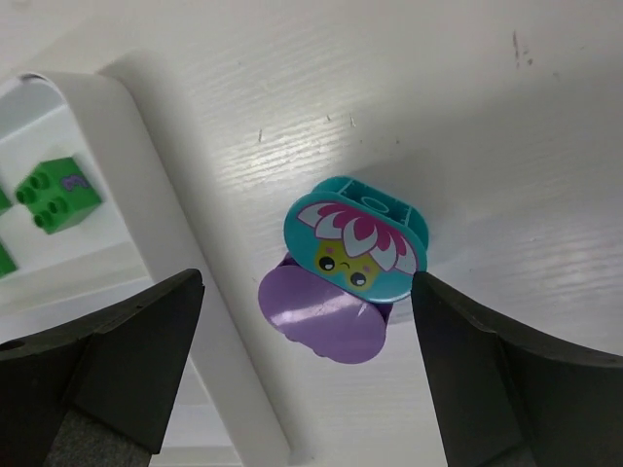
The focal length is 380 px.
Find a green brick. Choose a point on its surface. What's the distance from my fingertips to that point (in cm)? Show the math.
Where the fingertips would meet: pixel (305, 279), depth ≈ 14.9 cm
Green brick: pixel (59, 197), depth ≈ 20.6 cm
Ahead = object depth - fingertip depth = 20.6 - 14.9 = 5.7 cm
Right of the fingertips ≈ -13.6 cm
Down from the fingertips ≈ -3.7 cm
Straight-line distance = √(ahead² + right² + down²) = √(5.7² + (-13.6)² + (-3.7)²) = 15.2 cm
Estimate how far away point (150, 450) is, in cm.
10.7
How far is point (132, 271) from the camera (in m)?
0.235
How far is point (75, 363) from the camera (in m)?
0.074
